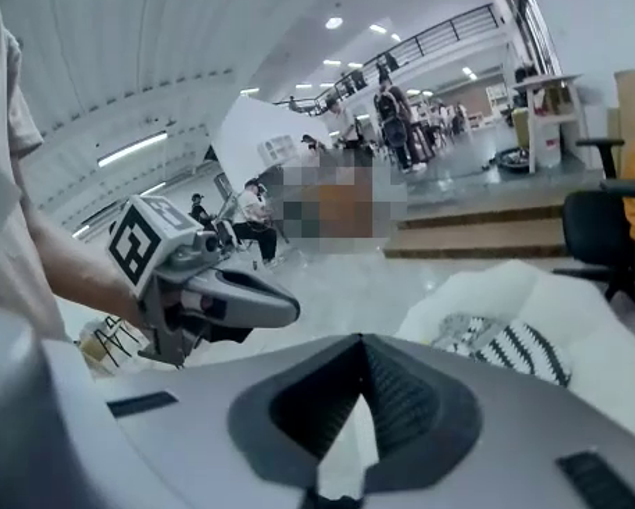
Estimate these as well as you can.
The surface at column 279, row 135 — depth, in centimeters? The depth is 532.1 cm.
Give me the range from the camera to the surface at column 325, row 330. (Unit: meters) Somewhere near 1.447 m.
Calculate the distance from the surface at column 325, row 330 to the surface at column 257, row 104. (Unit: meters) approx 5.755 m
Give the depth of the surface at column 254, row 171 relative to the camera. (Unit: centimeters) 497.4 cm.
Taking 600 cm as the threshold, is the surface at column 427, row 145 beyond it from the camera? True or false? false
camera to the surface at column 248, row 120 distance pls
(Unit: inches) Maybe 184.3 in.
